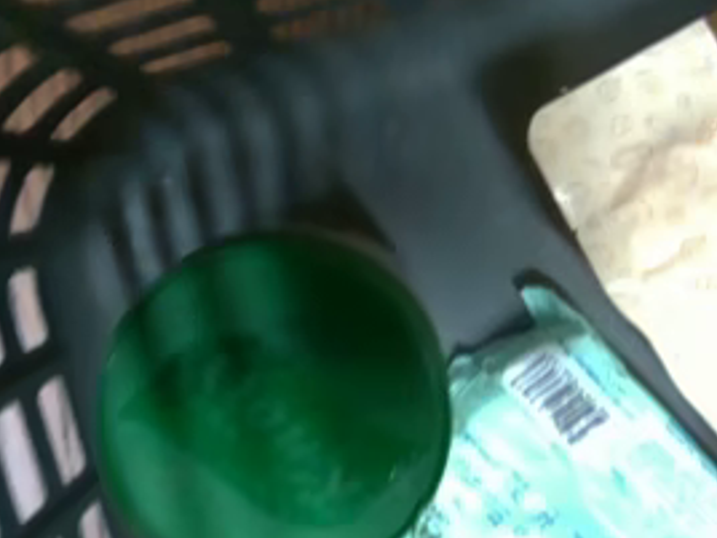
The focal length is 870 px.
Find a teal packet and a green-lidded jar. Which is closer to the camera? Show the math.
Teal packet: at (592, 536), depth ≈ 23.0 cm
Green-lidded jar: at (276, 416), depth ≈ 16.1 cm
Compare the depths: 16.1 < 23.0
Closer: green-lidded jar
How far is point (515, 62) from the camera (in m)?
0.222
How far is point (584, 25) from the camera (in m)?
0.217
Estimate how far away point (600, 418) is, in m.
0.224
